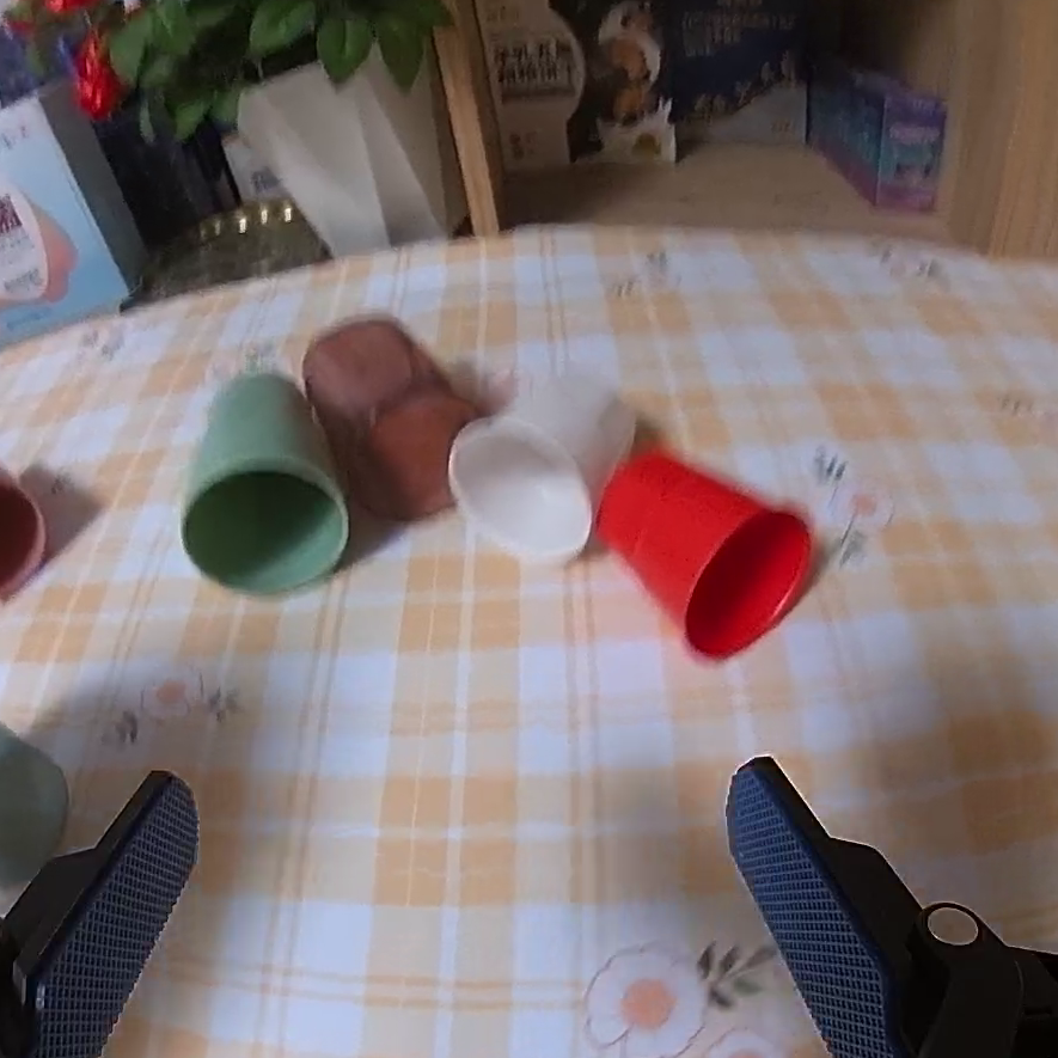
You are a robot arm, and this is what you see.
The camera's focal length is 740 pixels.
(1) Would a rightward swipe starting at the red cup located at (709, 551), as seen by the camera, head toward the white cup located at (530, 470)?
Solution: No.
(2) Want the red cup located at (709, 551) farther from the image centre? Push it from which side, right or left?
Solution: Left.
